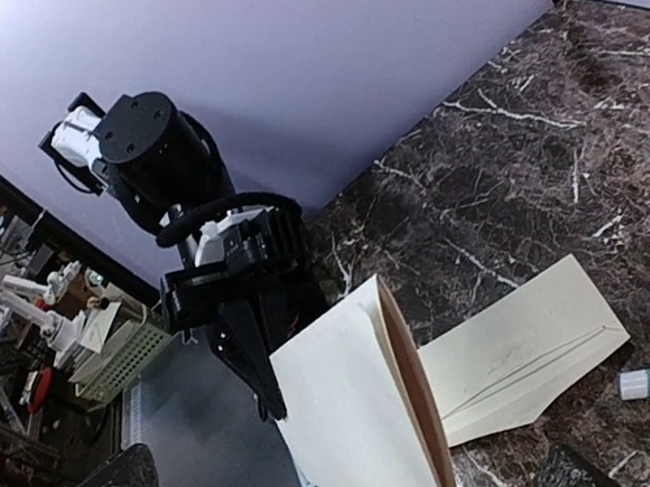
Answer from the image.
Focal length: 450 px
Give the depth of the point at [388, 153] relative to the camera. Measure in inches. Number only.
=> 29.9
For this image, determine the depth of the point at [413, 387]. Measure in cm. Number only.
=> 13.2
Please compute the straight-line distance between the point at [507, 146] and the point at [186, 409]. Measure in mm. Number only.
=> 652
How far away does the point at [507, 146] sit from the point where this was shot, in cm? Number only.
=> 57.4
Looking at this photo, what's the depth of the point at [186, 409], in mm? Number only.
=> 698
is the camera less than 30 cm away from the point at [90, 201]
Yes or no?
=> no
